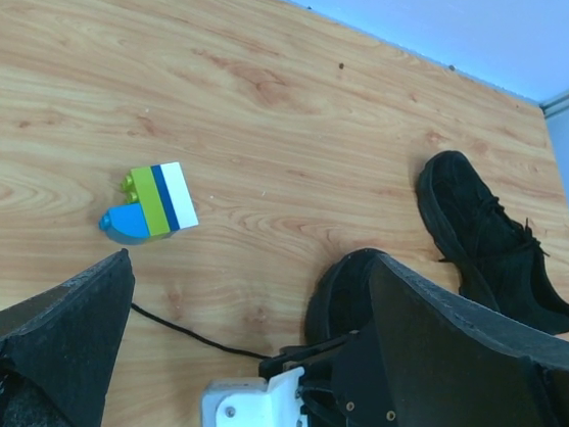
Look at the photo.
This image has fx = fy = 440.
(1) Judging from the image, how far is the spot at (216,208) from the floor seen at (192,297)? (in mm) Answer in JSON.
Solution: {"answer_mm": 96}
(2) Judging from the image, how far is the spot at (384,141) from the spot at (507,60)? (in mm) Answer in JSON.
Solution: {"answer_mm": 354}
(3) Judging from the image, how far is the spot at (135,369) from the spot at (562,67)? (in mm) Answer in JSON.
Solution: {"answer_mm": 900}
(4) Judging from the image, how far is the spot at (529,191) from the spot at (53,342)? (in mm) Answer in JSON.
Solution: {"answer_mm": 875}
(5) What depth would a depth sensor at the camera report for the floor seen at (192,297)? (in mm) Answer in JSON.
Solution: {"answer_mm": 416}
